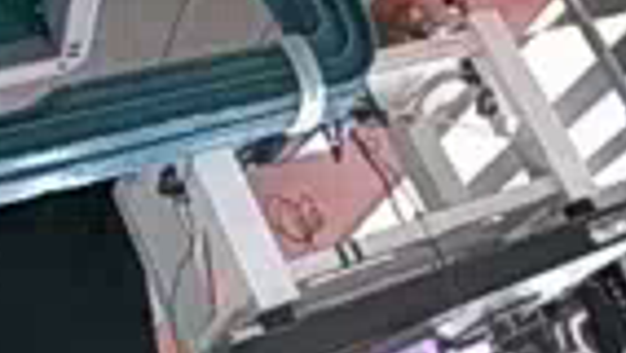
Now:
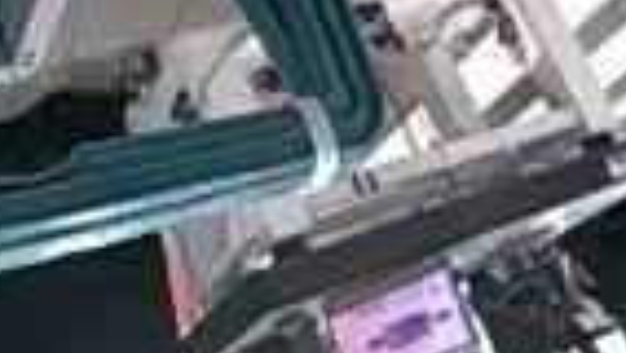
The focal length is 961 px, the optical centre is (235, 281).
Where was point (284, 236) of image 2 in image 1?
[271, 307]
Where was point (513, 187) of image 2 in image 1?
[498, 255]
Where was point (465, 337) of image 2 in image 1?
out of view
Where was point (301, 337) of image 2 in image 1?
out of view
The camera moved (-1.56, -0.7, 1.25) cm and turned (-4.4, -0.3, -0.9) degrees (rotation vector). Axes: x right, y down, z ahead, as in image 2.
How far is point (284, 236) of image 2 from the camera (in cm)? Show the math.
Same point in image 1: (271, 307)
Lens distortion: small
With the camera's turn undone = (271, 307) rotated by (4.4, 0.3, 0.9) degrees = (276, 234)
Parallax in x = 276 − 284 = -8 px, too small to triangulate
Depth by eye ≈ 198.0 cm
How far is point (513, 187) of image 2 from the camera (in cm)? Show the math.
Same point in image 1: (498, 255)
Lens distortion: small
With the camera's turn undone = (498, 255) rotated by (4.4, 0.3, 0.9) degrees = (506, 185)
Parallax in x = 506 − 513 = -7 px, too small to triangulate
Depth by eye ≈ 223.7 cm
